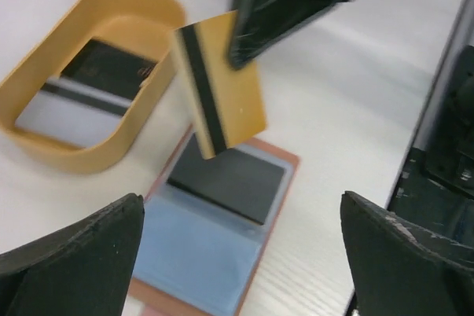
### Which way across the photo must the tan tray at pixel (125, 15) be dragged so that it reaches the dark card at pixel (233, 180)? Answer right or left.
right

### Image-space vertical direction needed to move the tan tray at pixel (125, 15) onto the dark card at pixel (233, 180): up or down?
down

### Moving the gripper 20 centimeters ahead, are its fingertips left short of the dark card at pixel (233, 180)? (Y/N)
N

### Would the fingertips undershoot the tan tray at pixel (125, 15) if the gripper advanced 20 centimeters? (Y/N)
Y

